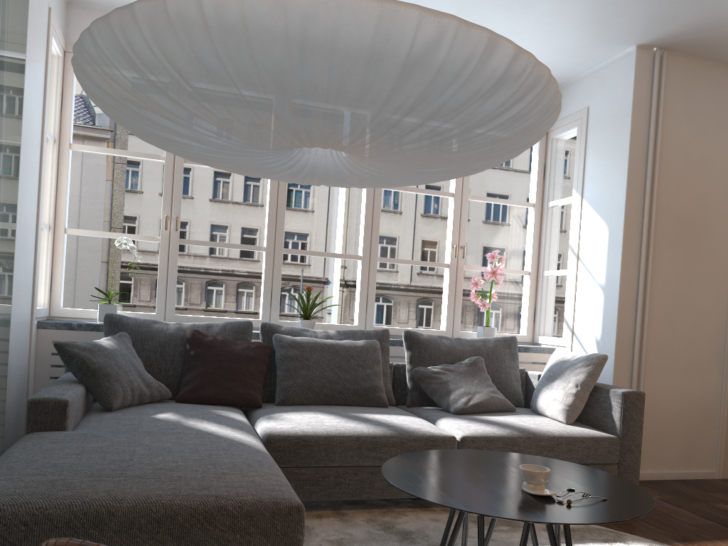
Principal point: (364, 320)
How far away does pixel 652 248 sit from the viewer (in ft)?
13.3

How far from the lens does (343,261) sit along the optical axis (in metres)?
55.3

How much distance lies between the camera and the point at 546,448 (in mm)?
3229

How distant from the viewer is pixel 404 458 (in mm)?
2237

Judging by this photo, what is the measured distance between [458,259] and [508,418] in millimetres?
1577

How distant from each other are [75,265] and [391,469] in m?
60.7

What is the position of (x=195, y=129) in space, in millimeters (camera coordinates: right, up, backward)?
(-471, 533, -1753)

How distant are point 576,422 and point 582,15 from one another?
2.36 metres

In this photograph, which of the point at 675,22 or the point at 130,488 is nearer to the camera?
the point at 130,488

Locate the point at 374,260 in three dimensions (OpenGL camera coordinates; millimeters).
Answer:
(74, 430, -4530)

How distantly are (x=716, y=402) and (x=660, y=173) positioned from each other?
1.59 m

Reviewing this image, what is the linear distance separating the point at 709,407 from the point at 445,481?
123 inches

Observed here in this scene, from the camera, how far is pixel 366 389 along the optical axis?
3.61 m

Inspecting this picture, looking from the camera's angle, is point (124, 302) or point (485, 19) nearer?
point (485, 19)

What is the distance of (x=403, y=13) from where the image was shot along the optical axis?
4.35 ft

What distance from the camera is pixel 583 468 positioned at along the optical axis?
7.42ft

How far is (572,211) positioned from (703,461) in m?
1.93

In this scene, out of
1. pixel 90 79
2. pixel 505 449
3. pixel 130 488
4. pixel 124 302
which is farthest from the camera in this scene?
pixel 124 302

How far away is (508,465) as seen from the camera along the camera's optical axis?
2.23m

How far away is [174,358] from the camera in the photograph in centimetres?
346

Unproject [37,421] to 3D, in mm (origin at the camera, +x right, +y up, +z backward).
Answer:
(-1299, -404, -2500)

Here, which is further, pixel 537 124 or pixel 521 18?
pixel 521 18

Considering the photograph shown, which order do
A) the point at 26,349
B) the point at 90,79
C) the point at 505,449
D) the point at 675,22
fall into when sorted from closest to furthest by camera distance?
the point at 90,79
the point at 505,449
the point at 26,349
the point at 675,22
